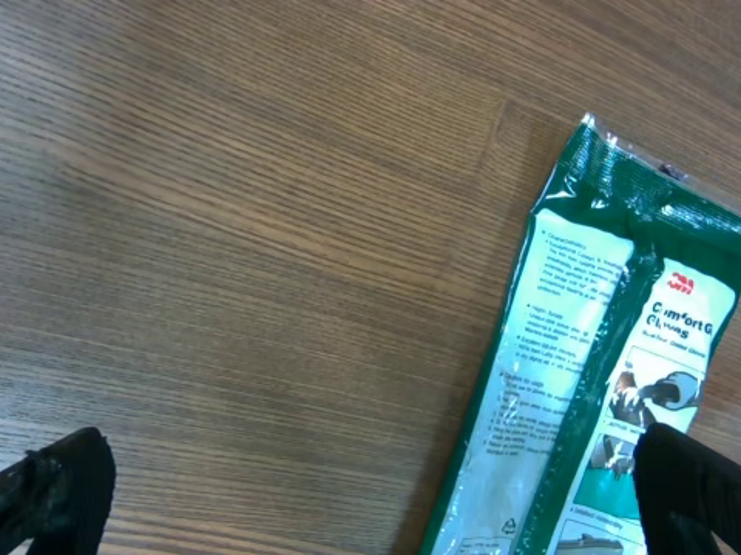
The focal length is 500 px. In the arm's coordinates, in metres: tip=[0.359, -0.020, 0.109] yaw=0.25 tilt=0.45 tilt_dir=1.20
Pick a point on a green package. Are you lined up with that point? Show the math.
Green package: at (629, 272)
Going straight down, the gripper lands at: (291, 332)
Gap right in the picture ≈ 0.160 m
Gap up in the picture ≈ 0.025 m
Picture right, in the arm's axes = (cos(yaw), sin(yaw)) = (cos(0.25), sin(0.25)) = (0.969, 0.247)
Picture up, in the arm's axes = (-sin(yaw), cos(yaw)) = (-0.247, 0.969)
Move = gap right · picture right + gap up · picture up = 0.160 · (0.969, 0.247) + 0.025 · (-0.247, 0.969) = (0.149, 0.064) m
Target = tip + move = (0.359, -0.020) + (0.149, 0.064) = (0.508, 0.044) m
Length of the move = √(0.149² + 0.064²) = 0.162 m
Lined up (within 0.02 m)? 0.162 ≥ 0.02, so no
